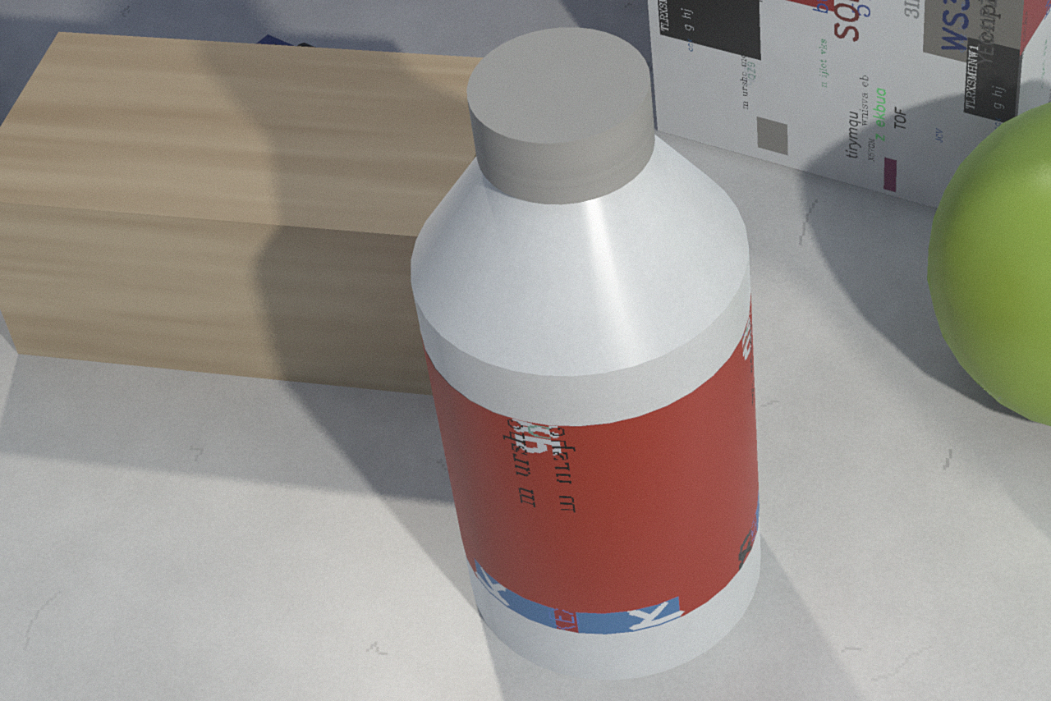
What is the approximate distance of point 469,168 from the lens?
360mm

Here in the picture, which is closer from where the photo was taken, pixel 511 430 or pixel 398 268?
pixel 511 430

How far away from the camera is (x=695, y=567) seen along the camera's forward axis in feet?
1.283

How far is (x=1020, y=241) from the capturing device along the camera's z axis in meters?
0.402

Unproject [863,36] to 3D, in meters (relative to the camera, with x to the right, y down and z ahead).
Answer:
(0.075, -0.070, 0.468)

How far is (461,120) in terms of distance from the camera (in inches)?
17.98

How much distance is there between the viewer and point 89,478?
46.0 centimetres

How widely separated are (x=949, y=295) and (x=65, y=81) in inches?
8.15

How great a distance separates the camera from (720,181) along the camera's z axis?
507 mm

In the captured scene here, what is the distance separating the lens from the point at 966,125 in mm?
470

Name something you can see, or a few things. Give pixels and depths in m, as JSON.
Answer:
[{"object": "bottle", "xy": [592, 367], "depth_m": 0.347}]

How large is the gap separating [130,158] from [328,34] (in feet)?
0.391

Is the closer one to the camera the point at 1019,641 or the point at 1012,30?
the point at 1019,641

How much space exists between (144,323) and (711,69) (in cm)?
14.6

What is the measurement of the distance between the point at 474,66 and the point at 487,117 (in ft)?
0.445

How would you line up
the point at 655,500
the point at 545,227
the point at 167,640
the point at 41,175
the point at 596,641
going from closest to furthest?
the point at 545,227 < the point at 655,500 < the point at 596,641 < the point at 167,640 < the point at 41,175

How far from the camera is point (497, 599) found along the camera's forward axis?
40.7 cm

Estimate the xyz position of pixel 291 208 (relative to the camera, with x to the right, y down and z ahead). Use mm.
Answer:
(-49, -30, 442)
